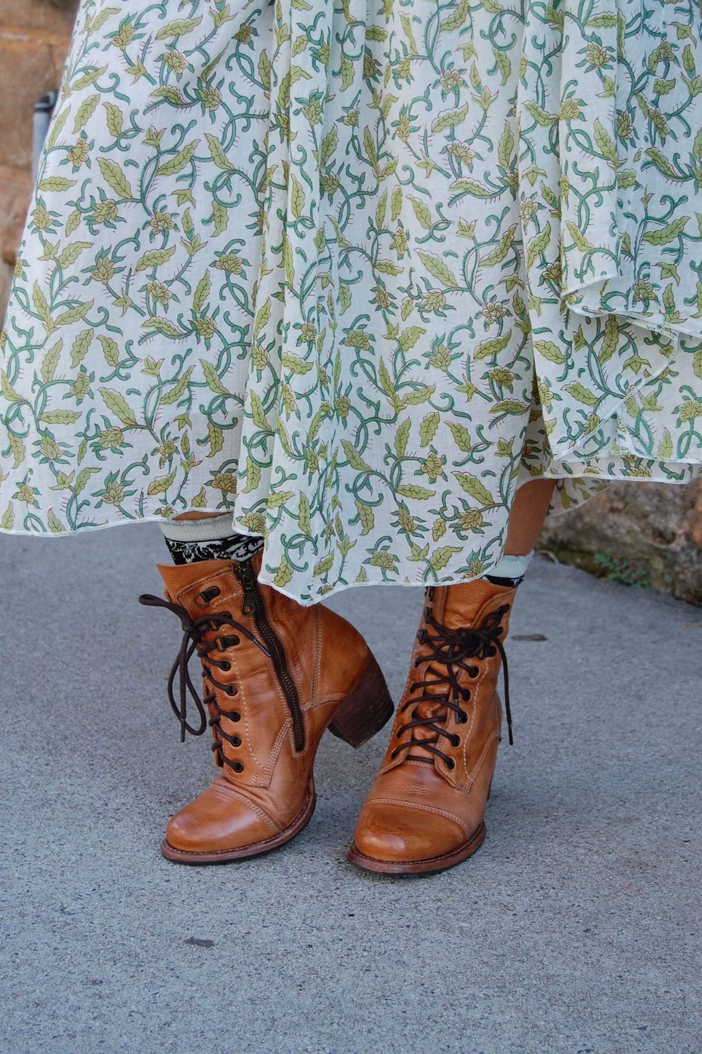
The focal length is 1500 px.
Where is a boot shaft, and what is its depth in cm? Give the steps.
Position in the image: (453, 684)
Edge pixels: (423, 781), (480, 579)
Size in the image = √((480 − 423)² + (781 − 579)²) = 210 px
True size ≈ 15.8 cm
Distance = focal length × true size / size in the image = 1500 × 15.8 / 210 = 112.9 cm
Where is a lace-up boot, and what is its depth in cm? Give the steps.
Position in the image: (260, 705)
Edge pixels: (256, 855), (260, 558)
Size in the image = √((260 − 256)² + (855 − 558)²) = 297 px
True size ≈ 22.1 cm
Distance = focal length × true size / size in the image = 1500 × 22.1 / 297 = 111.6 cm
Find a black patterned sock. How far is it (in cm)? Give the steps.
Position in the image: (209, 540)
Edge pixels: (163, 536), (262, 544)
Size in the image = √((262 − 163)² + (544 − 536)²) = 99 px
True size ≈ 7.3 cm
Distance = focal length × true size / size in the image = 1500 × 7.3 / 99 = 110.6 cm
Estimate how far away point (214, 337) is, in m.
1.050
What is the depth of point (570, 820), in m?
1.158
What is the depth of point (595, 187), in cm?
99.0
